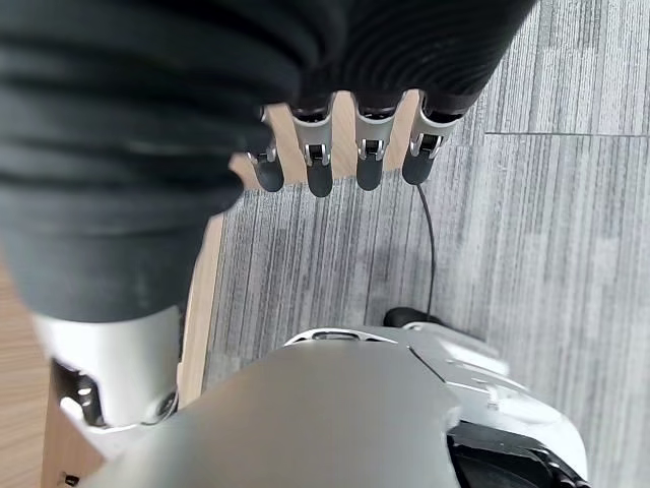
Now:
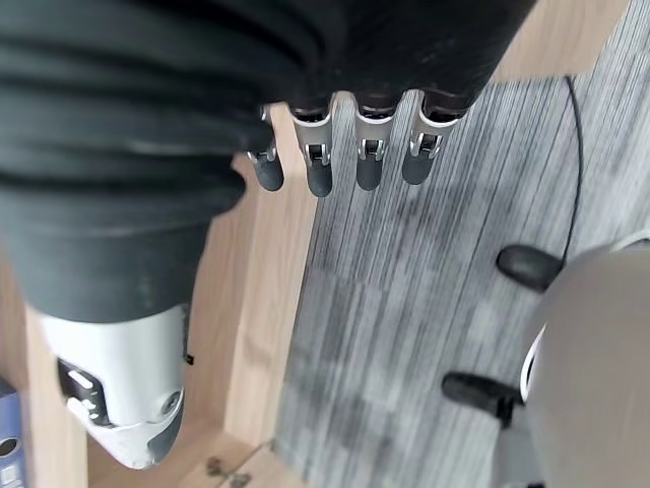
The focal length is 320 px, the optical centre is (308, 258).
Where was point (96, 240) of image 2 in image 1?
on the gripper
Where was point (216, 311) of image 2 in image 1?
hidden
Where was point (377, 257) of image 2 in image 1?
[280, 333]
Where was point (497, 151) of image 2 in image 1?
[367, 229]
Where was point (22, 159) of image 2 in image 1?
on the gripper
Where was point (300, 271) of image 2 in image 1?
[204, 357]
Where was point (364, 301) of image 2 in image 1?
hidden
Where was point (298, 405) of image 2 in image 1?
out of view
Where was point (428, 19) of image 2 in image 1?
on the gripper
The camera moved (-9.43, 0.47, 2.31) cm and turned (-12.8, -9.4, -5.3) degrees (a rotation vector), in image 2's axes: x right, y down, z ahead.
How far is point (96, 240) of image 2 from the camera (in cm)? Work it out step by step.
Same point in image 1: it moves with the camera, so can't triangulate
Estimated depth ≈ 5.5 cm
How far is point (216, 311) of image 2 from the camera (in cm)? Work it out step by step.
Same point in image 1: hidden, so can't triangulate
Estimated depth ≈ 74.8 cm
